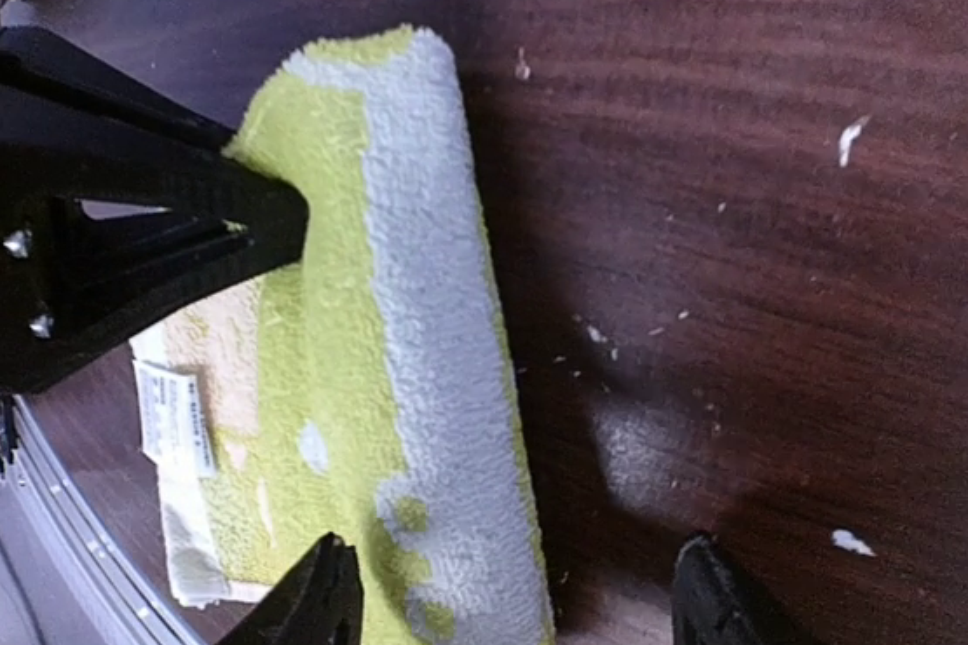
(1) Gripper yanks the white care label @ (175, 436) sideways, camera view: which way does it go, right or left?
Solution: right
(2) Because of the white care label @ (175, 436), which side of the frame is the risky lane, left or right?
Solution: left
